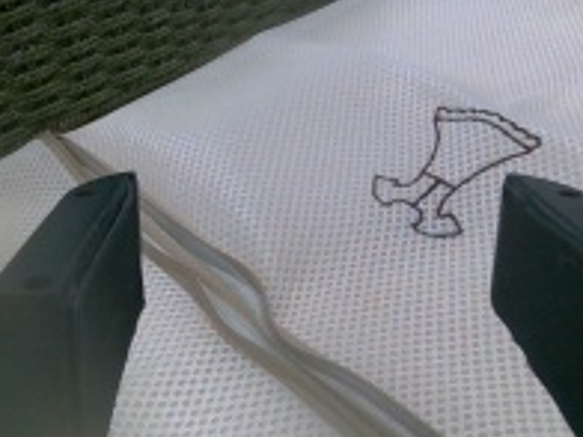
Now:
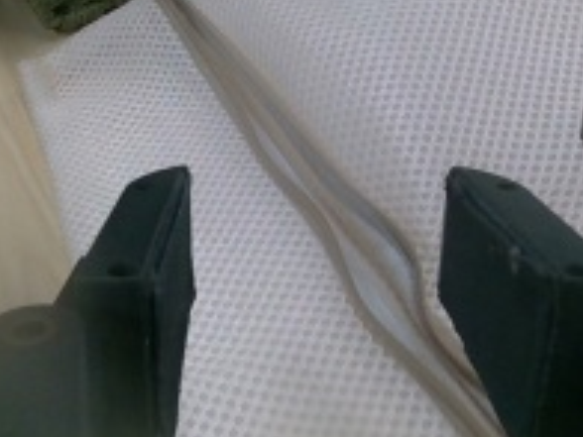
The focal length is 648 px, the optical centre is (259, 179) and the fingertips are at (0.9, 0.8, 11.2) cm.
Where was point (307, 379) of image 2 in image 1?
[204, 409]
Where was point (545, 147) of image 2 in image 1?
[348, 203]
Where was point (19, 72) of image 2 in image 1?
out of view
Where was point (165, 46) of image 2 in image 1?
[53, 175]
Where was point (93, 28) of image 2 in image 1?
out of view
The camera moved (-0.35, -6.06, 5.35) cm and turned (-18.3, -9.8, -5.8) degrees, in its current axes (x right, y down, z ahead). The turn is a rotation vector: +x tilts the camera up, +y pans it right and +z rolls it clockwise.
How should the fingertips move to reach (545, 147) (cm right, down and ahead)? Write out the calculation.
Match in image 1: (348, 203)
Lens distortion: small
Without the rotation = (348, 203) rotated by (18.3, 9.8, 5.8) degrees = (479, 3)
Shift in y = 3 - 147 = -144 px
Pixels from centre = 3 - 179 = -176 px
Depth = (focal length * move down - pixels from centre * move ahead) / shift = (648 * (-6.06) - (-176) * 5.35) / (-144) = (-3926.88 - (-941.6)) / (-144) = -2985.28 / (-144) = 20.7 cm
Right of the camera = (x - centre x) * depth / focal length = (545 - 259) * 20.7 / 648 = 9.1 cm
Down from the camera = (y - centre y) * depth / focal length = (147 - 179) * 20.7 / 648 = -1.0 cm
From the fingertips = (right, down, depth) - fingertips = (9.1, -1.0, 20.7) - (0.9, 0.8, 11.2) = (8.2, -1.8, 9.5) cm
Between the fingers? no
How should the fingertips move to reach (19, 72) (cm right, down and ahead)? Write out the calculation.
Match in image 1: out of view, so can't triangulate
Depth by eye ≈ 28.3 cm
Right of the camera = (x - centre x) * depth / focal length = (19 - 259) * 28.3 / 648 = -10.5 cm
Down from the camera = (y - centre y) * depth / focal length = (72 - 179) * 28.3 / 648 = -4.7 cm
From the fingertips = (right, down, depth) - fingertips = (-10.5, -4.7, 28.3) - (0.9, 0.8, 11.2) = (-11.4, -5.5, 17.1) cm
Between the fingers? no
